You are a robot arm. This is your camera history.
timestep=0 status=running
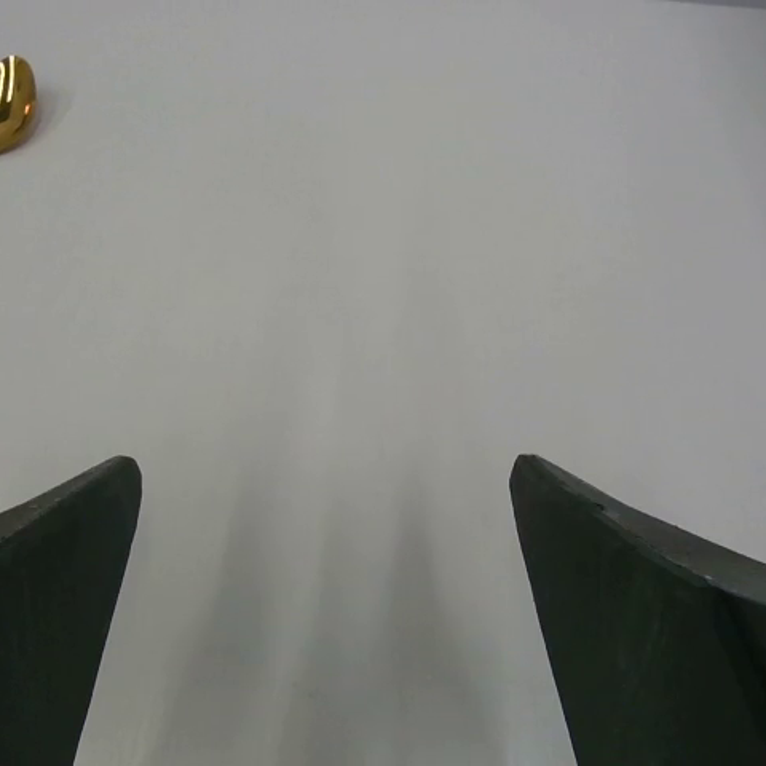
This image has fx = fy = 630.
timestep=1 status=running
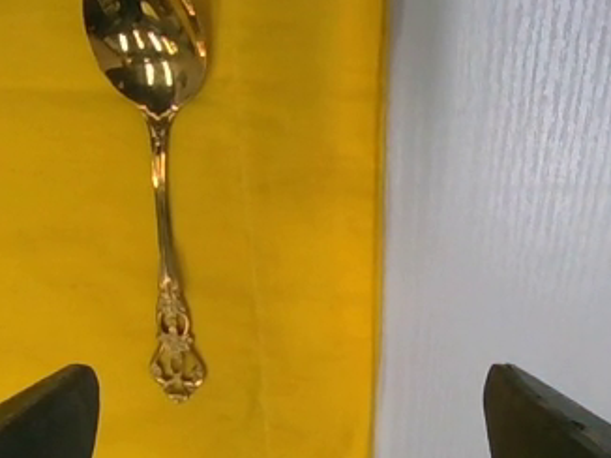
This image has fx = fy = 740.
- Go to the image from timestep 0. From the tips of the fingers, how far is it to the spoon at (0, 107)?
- 0.278 meters
